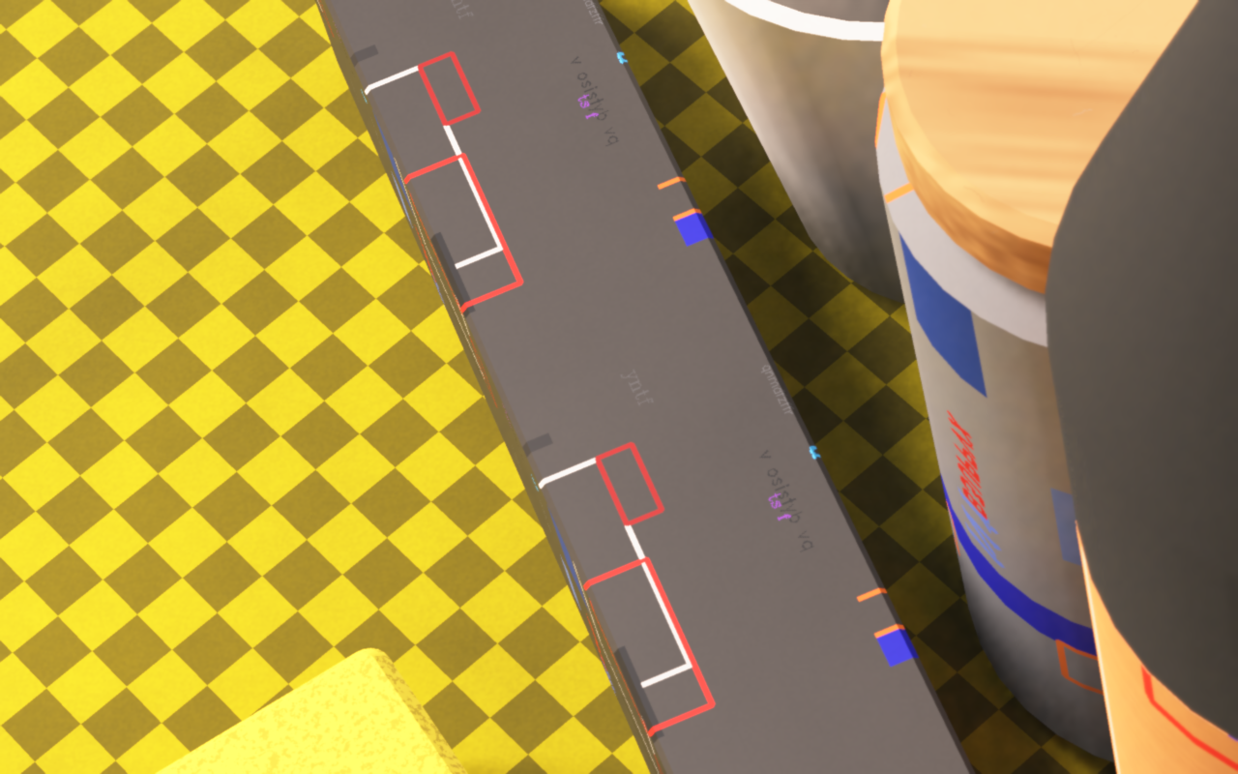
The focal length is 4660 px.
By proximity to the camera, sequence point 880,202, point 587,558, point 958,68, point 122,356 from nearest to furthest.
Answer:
point 958,68 < point 587,558 < point 880,202 < point 122,356

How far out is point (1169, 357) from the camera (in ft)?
1.48

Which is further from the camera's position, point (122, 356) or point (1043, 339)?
point (122, 356)

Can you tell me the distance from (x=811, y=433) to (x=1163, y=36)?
149 mm

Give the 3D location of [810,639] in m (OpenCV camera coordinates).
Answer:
(0.025, 0.034, 0.620)

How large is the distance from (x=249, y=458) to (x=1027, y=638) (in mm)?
137

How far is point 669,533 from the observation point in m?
0.63

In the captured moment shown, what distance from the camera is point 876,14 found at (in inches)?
28.48

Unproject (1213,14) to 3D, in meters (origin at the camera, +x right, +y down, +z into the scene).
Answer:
(0.056, -0.035, 0.436)

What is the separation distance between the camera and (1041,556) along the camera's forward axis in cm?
61.0

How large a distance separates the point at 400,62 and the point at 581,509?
0.08 m

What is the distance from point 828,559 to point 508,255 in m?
0.07

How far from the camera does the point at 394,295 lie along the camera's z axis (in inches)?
28.42

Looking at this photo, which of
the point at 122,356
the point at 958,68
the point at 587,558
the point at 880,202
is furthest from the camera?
the point at 122,356

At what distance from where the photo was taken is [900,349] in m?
0.70

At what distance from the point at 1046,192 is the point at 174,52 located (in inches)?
9.49

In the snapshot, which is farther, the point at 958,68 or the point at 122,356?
the point at 122,356

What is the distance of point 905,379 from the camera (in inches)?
27.47

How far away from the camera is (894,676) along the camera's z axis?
615 mm

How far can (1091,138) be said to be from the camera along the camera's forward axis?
0.55 metres

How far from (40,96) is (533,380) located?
5.55 inches

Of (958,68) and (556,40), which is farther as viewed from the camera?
(556,40)

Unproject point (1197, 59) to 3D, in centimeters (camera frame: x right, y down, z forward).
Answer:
(5.4, -3.1, 43.8)
